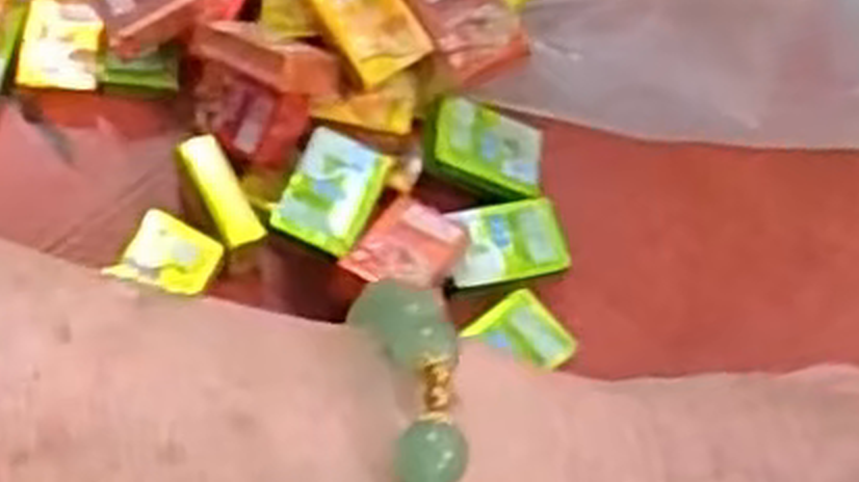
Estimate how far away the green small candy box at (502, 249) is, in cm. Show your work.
Opposite edges: (449, 277), (571, 258)
Actual span ≈ 2.5 cm
Span in the image = √((571 - 449)² + (277 - 258)²) = 123 px
Focal length ≈ 1350 px
Distance = focal length · actual span / span in the image = 1350 · 2.5 / 123 = 27.4 cm
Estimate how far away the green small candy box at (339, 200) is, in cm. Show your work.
Opposite edges: (357, 139), (305, 245)
Actual span ≈ 2.4 cm
Span in the image = √((357 - 305)² + (245 - 139)²) = 118 px
Distance = focal length · actual span / span in the image = 1350 · 2.4 / 118 = 27.5 cm
